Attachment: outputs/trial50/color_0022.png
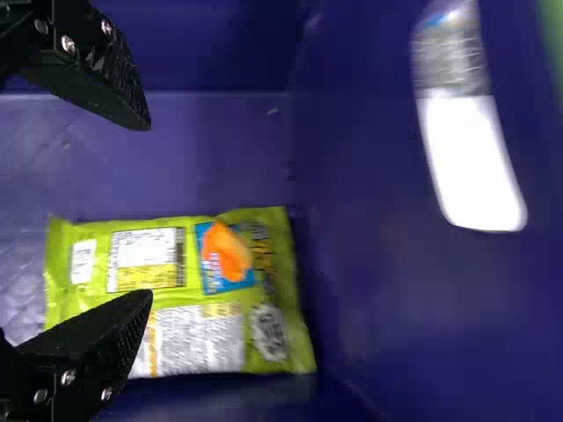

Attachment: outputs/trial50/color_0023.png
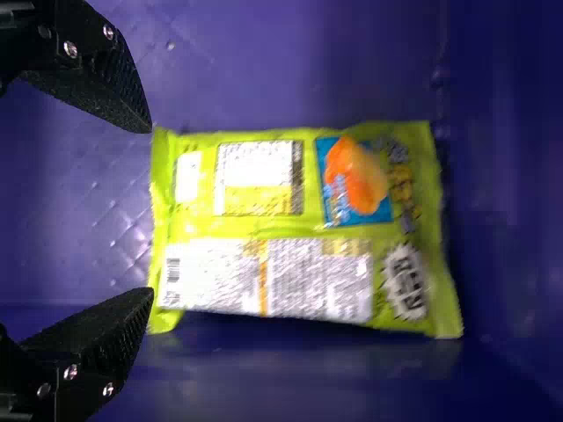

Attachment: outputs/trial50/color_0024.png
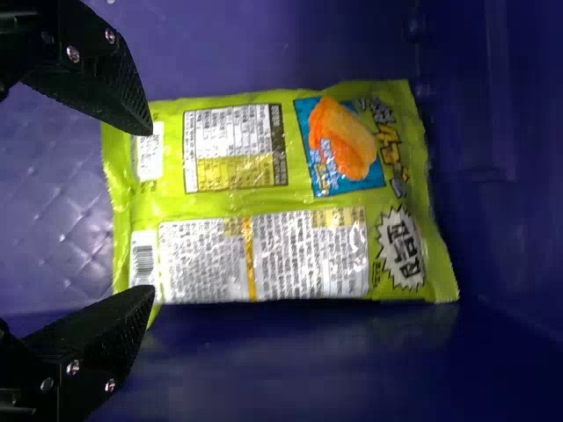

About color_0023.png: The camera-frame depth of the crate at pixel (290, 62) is 300 millimetres.
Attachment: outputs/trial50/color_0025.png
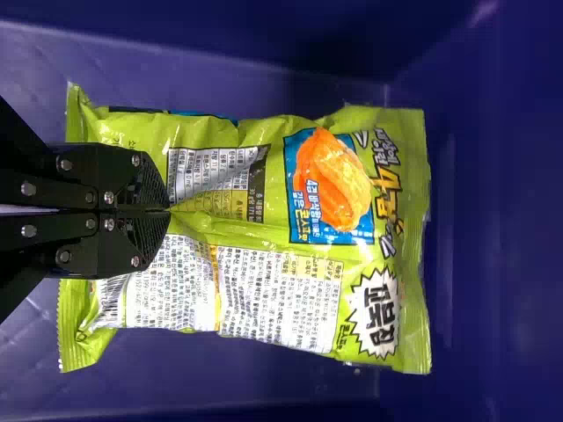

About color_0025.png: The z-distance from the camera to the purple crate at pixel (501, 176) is 200 millimetres.
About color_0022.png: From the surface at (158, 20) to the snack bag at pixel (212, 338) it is 276 millimetres.
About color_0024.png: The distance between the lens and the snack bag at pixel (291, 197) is 218 millimetres.
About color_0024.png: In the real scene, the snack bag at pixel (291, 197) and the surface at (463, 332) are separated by 122 millimetres, point to point.
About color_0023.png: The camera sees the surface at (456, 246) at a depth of 261 millimetres.
